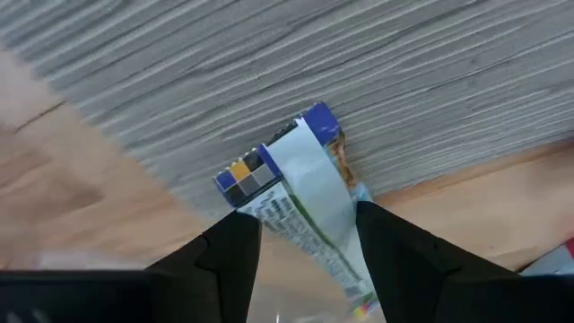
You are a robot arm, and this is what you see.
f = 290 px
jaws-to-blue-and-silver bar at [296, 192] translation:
Left by 0.8 centimeters, up by 1.5 centimeters, back by 1.2 centimeters.
